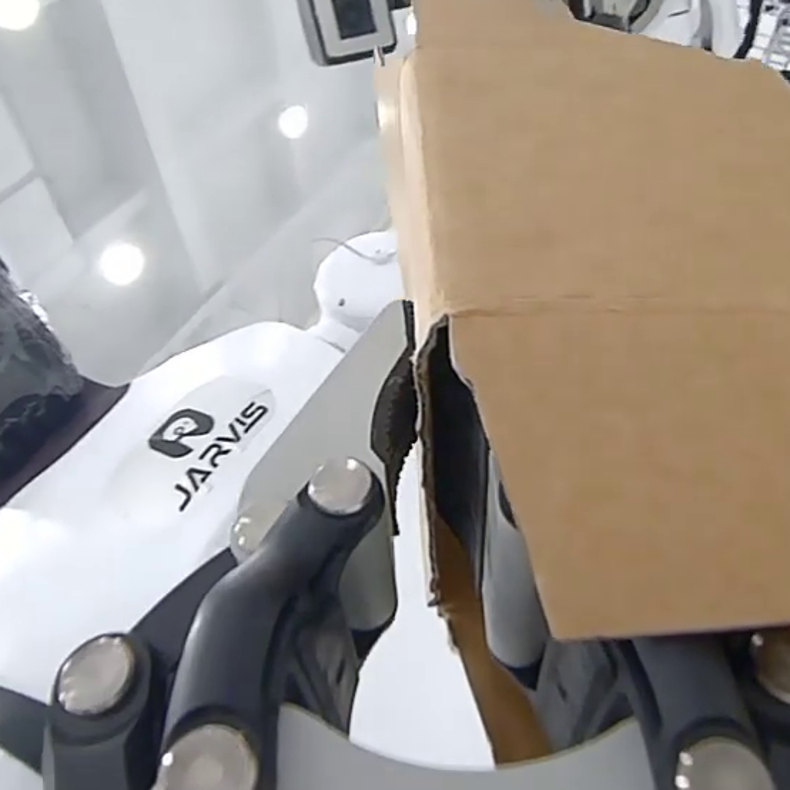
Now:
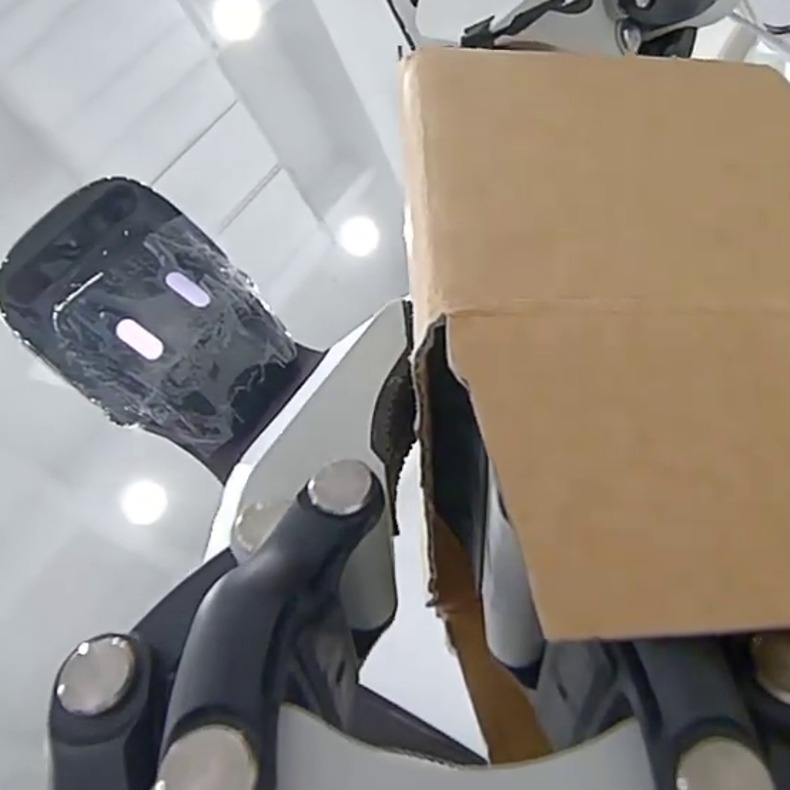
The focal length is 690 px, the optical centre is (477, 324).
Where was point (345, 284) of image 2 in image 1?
[100, 313]
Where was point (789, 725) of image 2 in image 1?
on the gripper
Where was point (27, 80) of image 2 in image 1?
out of view
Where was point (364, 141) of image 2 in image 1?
[141, 162]
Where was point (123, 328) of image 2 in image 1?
out of view
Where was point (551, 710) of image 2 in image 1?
on the gripper
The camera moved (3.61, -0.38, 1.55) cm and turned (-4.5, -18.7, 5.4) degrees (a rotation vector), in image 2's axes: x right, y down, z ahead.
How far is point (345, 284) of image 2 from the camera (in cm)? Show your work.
Match in image 1: (100, 313)
Lens distortion: small
Without the rotation = (100, 313) rotated by (4.5, 18.7, -5.4) degrees = (353, 284)
Disparity in x = 353 - 345 = 8 px, too small to triangulate
Estimated depth: about 474.0 cm
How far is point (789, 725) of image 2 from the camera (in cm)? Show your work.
Match in image 1: it moves with the camera, so can't triangulate
Estimated depth: about 6.8 cm
